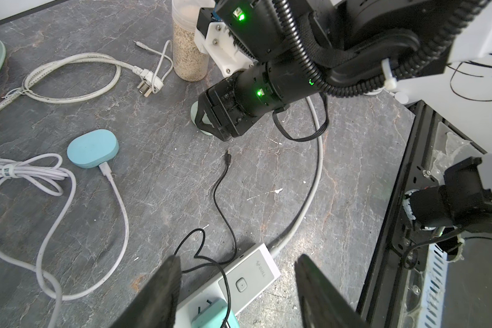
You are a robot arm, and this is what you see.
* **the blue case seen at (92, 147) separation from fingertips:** 27.5 centimetres
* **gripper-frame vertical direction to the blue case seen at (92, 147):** down
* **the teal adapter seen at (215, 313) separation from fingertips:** 18.9 centimetres
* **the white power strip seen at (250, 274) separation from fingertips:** 20.3 centimetres
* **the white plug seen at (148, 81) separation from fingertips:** 32.6 centimetres
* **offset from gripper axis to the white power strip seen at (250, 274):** right by 1.6 centimetres, then down by 17.3 centimetres
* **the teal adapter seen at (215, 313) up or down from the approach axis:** down
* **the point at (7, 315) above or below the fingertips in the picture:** below
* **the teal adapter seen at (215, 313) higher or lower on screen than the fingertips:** lower
